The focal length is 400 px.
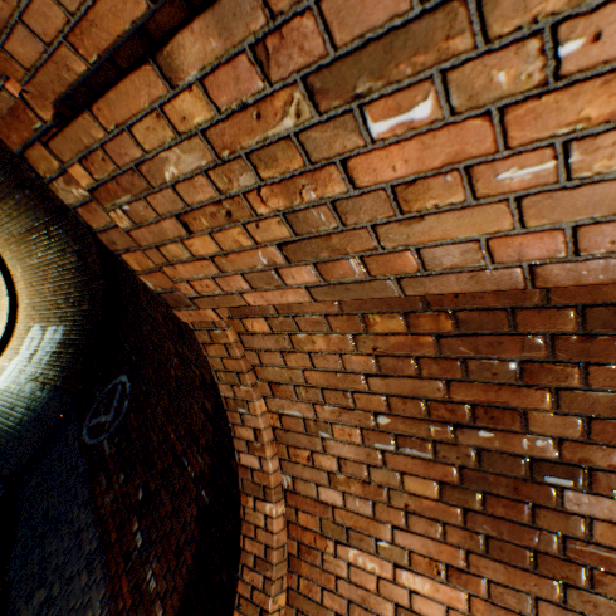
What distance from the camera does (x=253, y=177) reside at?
1.06 meters

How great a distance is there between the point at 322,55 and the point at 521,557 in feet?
5.59

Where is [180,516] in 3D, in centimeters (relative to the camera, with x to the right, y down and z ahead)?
(-108, 176, 319)

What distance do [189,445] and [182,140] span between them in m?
2.98

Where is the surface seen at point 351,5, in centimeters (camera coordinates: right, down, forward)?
(7, -49, 71)

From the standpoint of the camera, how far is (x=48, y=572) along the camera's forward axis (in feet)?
11.9

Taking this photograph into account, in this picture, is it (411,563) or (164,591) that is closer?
(411,563)

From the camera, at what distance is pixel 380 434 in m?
1.70

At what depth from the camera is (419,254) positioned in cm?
105

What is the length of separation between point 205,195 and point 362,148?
1.65 feet

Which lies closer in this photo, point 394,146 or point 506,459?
point 394,146

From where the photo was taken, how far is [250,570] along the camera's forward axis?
2156 millimetres

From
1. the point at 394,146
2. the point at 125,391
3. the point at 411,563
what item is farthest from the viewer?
the point at 125,391

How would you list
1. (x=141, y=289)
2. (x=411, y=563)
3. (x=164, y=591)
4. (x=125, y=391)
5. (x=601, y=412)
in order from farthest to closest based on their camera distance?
(x=125, y=391) → (x=141, y=289) → (x=164, y=591) → (x=411, y=563) → (x=601, y=412)

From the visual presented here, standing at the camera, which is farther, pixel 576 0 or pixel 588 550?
pixel 588 550

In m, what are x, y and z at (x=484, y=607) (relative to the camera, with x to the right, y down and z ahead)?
(0.69, 1.18, 1.56)

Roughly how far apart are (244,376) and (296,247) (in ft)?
3.22

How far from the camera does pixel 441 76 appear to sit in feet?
2.43

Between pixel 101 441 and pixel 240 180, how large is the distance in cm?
475

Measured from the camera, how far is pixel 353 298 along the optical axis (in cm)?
128

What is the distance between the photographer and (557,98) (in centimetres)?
71

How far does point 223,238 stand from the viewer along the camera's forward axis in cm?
130

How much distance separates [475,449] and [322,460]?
0.75m
